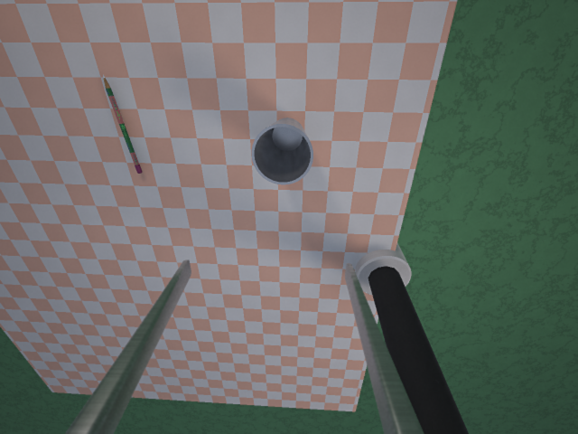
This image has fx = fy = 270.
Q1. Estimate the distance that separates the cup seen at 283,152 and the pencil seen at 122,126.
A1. approx 21.9 cm

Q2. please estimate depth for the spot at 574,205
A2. About 125.2 cm from the camera.

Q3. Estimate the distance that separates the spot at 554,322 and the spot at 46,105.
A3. About 242.9 cm apart.

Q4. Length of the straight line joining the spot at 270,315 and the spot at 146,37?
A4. roughly 48.3 cm

